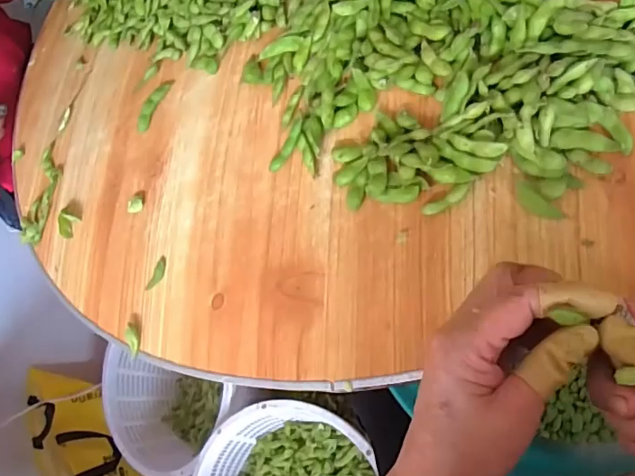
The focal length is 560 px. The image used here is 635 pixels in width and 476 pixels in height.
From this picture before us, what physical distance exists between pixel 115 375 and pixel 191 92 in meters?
0.875

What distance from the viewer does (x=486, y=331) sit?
238 millimetres

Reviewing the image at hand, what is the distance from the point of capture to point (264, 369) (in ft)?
1.294

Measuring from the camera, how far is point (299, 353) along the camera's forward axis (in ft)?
1.259

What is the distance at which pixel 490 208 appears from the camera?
349 millimetres

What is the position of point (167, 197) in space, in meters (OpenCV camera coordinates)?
(-0.139, -0.041, 0.502)

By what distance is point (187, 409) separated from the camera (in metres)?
1.272

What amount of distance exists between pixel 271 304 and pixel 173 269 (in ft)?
0.370

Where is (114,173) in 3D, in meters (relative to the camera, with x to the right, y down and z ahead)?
(-0.215, -0.073, 0.558)

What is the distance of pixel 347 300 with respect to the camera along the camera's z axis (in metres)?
0.378

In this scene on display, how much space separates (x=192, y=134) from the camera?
51.5 cm

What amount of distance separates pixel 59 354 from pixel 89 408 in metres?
0.186

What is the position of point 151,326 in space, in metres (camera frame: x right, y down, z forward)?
(-0.146, 0.070, 0.463)

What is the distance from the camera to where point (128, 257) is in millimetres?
504

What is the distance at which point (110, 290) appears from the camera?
505 millimetres
